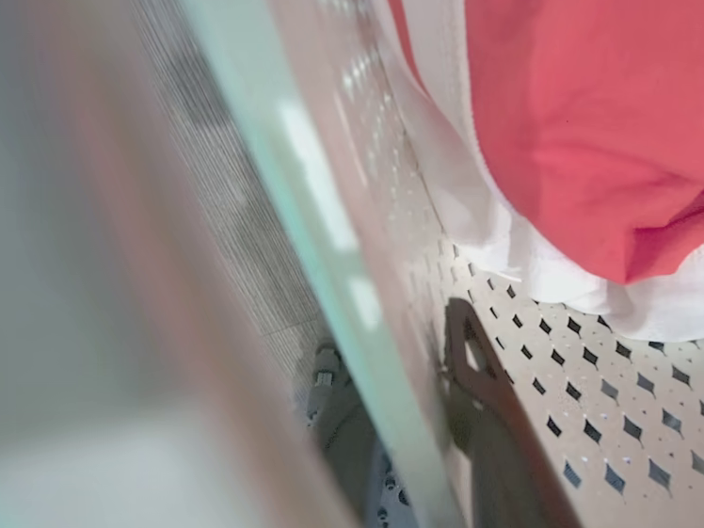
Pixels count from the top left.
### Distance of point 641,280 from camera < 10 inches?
yes

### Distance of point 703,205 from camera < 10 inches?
yes

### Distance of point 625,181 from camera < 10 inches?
yes

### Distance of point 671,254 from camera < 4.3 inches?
no

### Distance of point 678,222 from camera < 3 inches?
no

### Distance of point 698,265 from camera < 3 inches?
no

